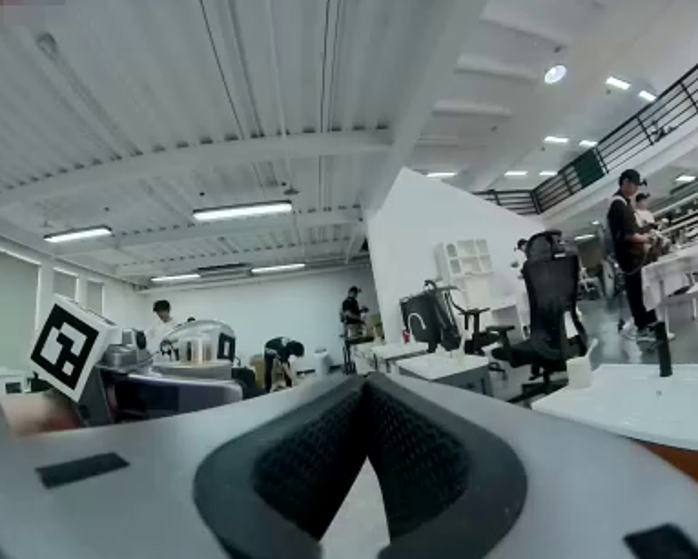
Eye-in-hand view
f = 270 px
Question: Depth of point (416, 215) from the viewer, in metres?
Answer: 4.440 m

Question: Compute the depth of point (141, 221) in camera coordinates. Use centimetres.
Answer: 345.7 cm

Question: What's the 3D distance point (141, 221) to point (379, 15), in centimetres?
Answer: 402.0 cm

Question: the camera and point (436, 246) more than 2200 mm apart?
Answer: Yes

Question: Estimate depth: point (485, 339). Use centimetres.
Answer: 267.4 cm

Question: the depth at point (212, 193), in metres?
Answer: 3.110 m

